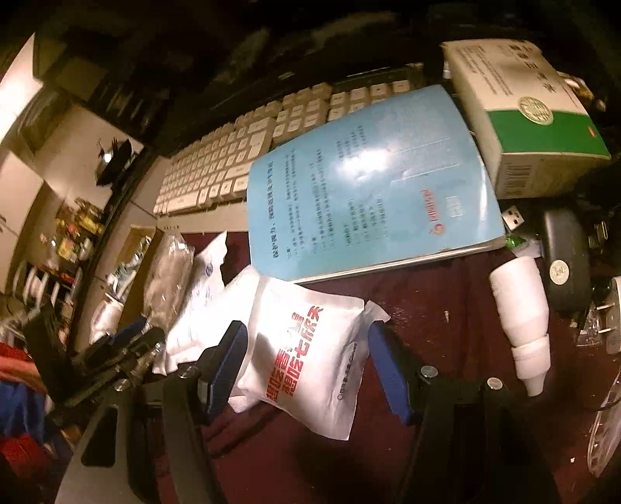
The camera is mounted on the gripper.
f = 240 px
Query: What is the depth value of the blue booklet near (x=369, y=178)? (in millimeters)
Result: 142 millimeters from the camera.
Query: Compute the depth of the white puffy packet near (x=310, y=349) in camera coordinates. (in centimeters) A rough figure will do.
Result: Close to 12 centimeters.
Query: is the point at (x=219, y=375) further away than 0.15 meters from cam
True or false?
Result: false
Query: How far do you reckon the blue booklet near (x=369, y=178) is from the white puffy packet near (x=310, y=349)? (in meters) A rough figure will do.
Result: Close to 0.11 meters.
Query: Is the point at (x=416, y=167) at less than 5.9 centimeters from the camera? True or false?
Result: false
